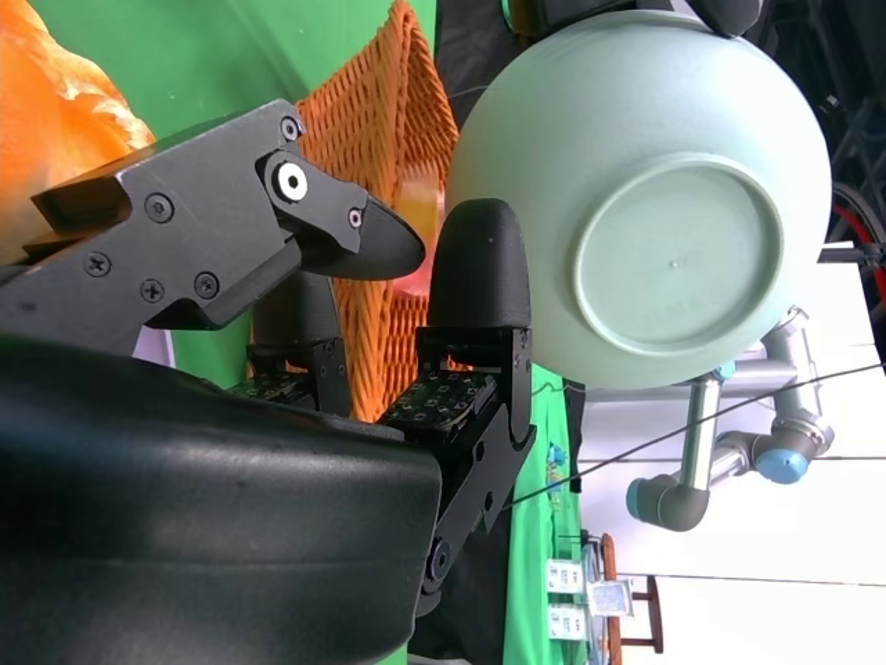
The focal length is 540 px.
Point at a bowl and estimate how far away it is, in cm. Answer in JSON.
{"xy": [654, 153], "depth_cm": 21.8}
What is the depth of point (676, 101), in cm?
21.9
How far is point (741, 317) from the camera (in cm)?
25.4
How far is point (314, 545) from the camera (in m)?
0.064
